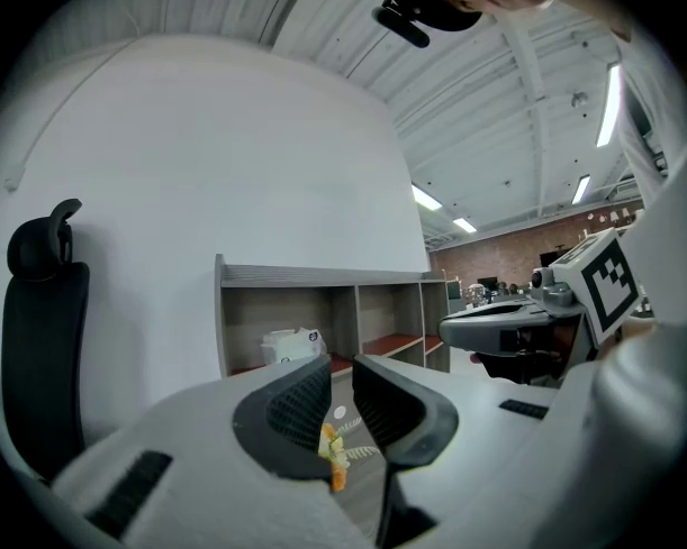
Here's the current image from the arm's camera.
i need the depth for the point at <490, 191>
[centimetres]
roughly 237.5 cm
From where the camera stands, is the point at <227, 318> or the point at <306, 401> closer?
the point at <306, 401>
How far off is the point at <448, 197> from whoever took this picture? [centimetres]
roughly 272.1 cm
Can you estimate how far the point at <306, 401> is from the point at <490, 191>? [centimetres]
roughly 391.0 cm
Estimate the depth separation of the point at <488, 282> relative to the point at <298, 365>. [centimetres]
roughly 360.5 cm
Depth reading at the point at <300, 380>? [centimetres]
roughly 7.1 cm
